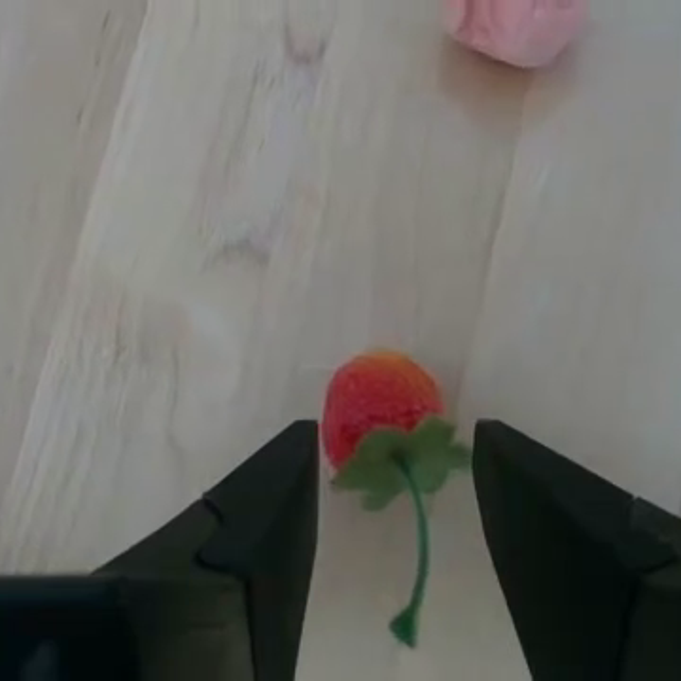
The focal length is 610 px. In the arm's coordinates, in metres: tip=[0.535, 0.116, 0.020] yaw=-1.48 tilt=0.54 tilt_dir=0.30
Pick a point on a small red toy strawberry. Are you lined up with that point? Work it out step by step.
Small red toy strawberry: at (392, 451)
Spot straight below the gripper: (402, 453)
Offset right in the image ≈ -0.002 m
Offset up in the image ≈ 0.000 m
Image right, in the arm's axes = (cos(yaw), sin(yaw)) = (cos(-1.48), sin(-1.48)) = (0.091, -0.996)
Image up, in the arm's axes = (-sin(yaw), cos(yaw)) = (0.996, 0.091)
Move = offset right · image right + offset up · image up = -0.002 · (0.091, -0.996) + 0.000 · (0.996, 0.091) = (0.000, 0.002) m
Goal = tip + move = (0.535, 0.116) + (0.000, 0.002) = (0.535, 0.118) m
Distance to move = √(0.000² + 0.002²) = 0.002 m
Lined up (within 0.02 m)? 0.002 < 0.02, so yes
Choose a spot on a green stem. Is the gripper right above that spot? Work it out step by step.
Green stem: at (405, 621)
Spot straight below the gripper: (402, 453)
Offset right in the image ≈ 0.000 m
Offset up in the image ≈ -0.033 m
Image right, in the arm's axes = (cos(yaw), sin(yaw)) = (cos(-1.48), sin(-1.48)) = (0.091, -0.996)
Image up, in the arm's axes = (-sin(yaw), cos(yaw)) = (0.996, 0.091)
Move = offset right · image right + offset up · image up = 0.000 · (0.091, -0.996) + (-0.033) · (0.996, 0.091) = (-0.033, -0.003) m
Goal = tip + move = (0.535, 0.116) + (-0.033, -0.003) = (0.502, 0.113) m
Distance to move = √((-0.033)² + (-0.003)²) = 0.033 m
Lined up (within 0.02 m)? 0.033 ≥ 0.02, so no
